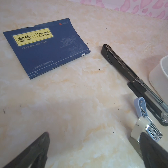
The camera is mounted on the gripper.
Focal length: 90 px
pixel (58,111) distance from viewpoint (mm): 212
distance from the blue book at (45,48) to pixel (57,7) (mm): 219
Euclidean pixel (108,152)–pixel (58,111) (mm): 133
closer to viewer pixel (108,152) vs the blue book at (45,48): pixel (108,152)
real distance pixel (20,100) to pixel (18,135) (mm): 63
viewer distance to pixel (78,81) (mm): 254
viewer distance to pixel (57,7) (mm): 378
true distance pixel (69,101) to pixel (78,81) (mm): 57
